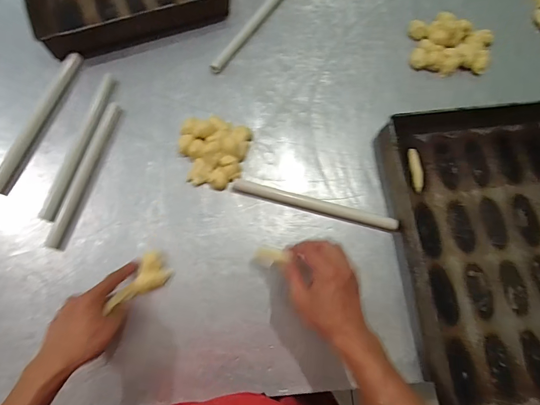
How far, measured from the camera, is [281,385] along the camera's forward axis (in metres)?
0.526

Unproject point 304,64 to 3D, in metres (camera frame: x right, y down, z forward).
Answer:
(0.066, -0.271, 0.661)

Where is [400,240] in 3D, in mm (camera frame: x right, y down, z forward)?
(223, 64, 590)

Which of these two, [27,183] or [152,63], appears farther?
[152,63]

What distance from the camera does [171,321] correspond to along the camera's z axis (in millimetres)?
530

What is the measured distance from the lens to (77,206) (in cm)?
55.1

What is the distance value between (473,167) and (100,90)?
0.705 m

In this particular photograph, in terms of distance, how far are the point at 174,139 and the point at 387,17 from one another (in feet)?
1.628

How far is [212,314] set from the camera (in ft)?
1.775

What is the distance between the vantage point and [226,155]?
57.6cm

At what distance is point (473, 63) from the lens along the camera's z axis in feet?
2.185

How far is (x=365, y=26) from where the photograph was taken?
684 mm

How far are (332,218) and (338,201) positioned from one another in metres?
0.032

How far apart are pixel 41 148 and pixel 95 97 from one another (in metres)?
0.133

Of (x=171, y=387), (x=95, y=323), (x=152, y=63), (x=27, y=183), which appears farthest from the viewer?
(x=152, y=63)

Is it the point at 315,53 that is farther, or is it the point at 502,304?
the point at 315,53

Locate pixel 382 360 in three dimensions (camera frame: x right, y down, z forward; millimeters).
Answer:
(132, 188, 411)

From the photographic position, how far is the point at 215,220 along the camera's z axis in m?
0.568

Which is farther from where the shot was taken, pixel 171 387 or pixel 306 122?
pixel 306 122

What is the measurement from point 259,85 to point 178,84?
0.504 feet

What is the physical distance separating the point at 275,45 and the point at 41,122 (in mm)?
460

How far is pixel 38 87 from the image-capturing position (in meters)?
0.598

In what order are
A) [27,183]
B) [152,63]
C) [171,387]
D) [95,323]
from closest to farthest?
1. [95,323]
2. [171,387]
3. [27,183]
4. [152,63]
